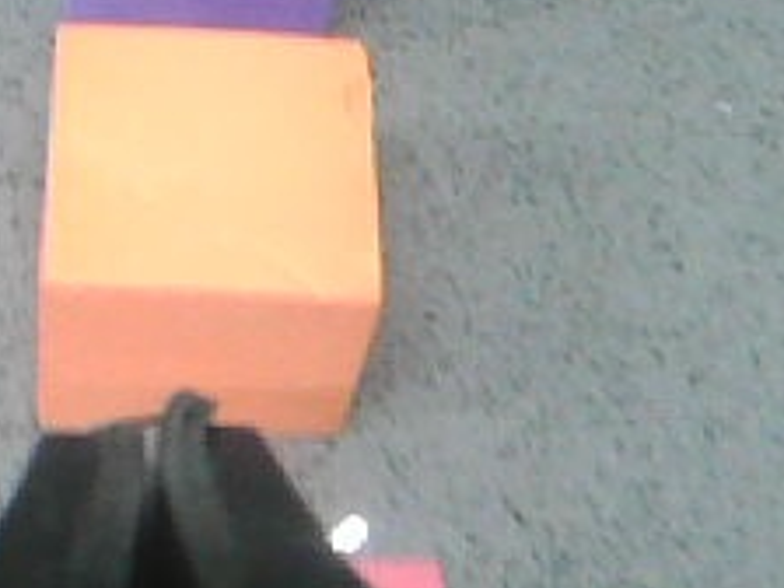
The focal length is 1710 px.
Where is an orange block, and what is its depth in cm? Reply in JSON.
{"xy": [208, 197], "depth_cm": 32.3}
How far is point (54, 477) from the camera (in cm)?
11.0
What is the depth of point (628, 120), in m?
0.41
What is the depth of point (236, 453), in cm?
11.3
